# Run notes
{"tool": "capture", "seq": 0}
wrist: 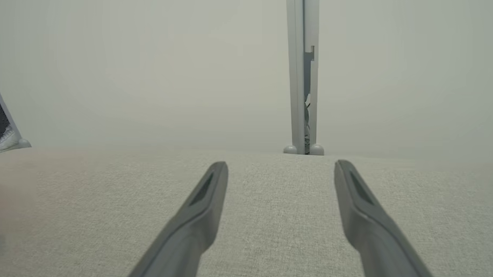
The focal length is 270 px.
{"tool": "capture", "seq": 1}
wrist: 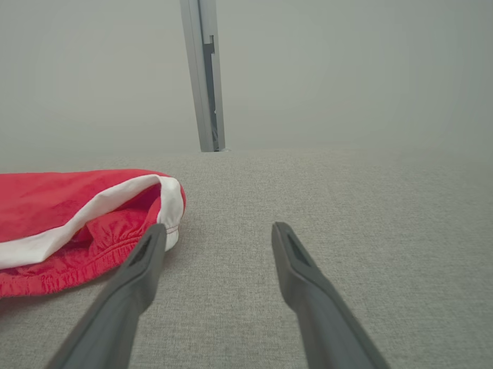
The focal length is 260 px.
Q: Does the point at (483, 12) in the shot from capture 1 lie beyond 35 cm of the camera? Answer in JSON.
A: {"result": true}
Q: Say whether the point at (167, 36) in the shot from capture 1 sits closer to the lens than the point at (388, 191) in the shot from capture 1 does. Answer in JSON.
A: {"result": false}
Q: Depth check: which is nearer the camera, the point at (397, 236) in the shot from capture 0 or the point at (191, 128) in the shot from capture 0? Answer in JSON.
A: {"result": "point at (397, 236) in the shot from capture 0"}
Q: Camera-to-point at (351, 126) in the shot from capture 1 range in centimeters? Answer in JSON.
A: {"result_cm": 69.0}
